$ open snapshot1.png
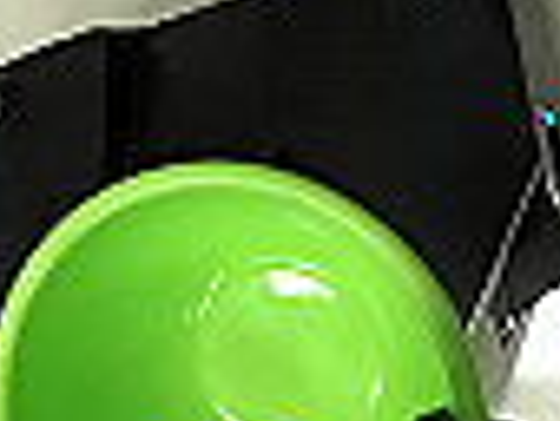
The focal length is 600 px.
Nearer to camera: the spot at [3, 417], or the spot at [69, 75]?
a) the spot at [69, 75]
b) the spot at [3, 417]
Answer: b
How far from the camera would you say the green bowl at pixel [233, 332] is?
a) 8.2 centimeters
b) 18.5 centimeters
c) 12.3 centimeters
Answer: b
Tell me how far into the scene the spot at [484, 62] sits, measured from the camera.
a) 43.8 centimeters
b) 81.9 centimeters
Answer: a
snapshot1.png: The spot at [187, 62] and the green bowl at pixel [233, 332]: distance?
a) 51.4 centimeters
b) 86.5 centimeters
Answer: a
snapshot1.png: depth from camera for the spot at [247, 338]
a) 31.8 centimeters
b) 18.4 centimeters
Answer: b
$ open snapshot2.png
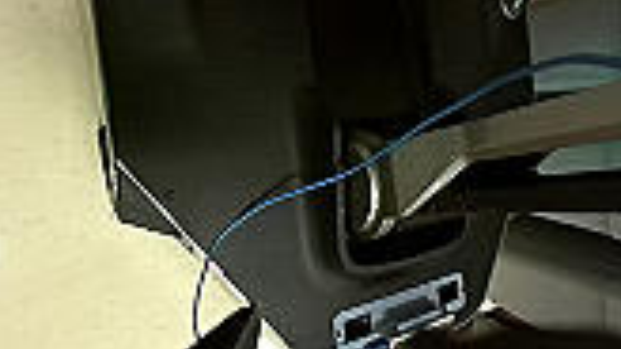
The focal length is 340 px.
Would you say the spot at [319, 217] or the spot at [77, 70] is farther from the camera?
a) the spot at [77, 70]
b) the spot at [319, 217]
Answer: a
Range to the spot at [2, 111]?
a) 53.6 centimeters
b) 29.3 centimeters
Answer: a
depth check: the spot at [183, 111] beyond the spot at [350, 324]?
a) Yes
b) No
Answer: b
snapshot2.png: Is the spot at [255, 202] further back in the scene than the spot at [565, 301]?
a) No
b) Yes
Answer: a
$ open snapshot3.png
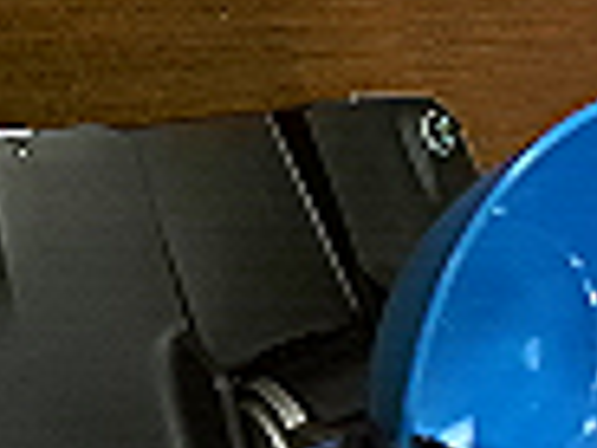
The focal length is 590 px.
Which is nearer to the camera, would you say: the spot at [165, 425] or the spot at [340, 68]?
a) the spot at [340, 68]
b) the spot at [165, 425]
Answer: b
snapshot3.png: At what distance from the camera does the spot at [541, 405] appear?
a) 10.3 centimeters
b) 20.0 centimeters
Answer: b
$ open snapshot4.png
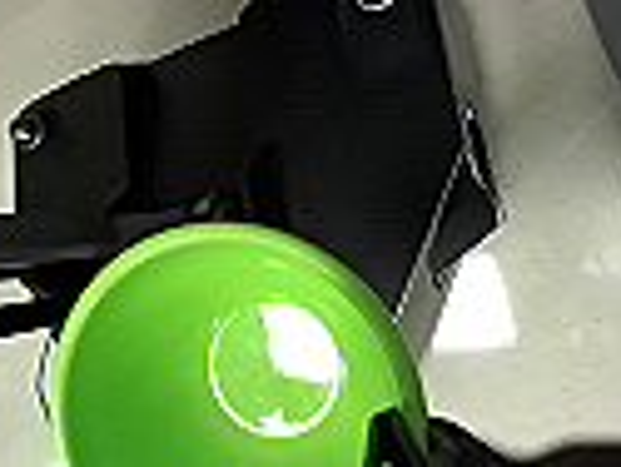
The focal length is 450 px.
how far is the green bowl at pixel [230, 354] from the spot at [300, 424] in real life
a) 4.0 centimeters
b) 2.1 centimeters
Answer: a
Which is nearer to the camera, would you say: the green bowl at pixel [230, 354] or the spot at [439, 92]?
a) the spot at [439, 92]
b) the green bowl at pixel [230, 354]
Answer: b
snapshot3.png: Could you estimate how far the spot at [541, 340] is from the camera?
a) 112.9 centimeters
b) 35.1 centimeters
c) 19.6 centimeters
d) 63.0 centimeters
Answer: c
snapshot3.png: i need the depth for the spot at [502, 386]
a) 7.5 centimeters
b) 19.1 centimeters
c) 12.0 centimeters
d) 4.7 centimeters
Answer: b
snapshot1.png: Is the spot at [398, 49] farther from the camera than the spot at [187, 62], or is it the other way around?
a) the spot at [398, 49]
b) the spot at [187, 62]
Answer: b
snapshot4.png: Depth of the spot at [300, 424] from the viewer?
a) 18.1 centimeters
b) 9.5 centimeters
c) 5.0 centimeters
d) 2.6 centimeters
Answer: a
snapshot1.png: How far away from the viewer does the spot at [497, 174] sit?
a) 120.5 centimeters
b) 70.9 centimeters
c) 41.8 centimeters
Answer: c
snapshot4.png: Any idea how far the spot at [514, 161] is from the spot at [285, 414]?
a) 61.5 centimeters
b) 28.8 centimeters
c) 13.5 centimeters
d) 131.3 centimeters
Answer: a
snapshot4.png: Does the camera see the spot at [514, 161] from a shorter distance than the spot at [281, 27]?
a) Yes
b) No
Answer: b
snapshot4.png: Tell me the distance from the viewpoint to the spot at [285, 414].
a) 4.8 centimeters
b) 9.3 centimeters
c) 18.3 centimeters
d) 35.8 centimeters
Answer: c
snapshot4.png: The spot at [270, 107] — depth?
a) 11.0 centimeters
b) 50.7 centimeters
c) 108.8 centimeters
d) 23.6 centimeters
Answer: b
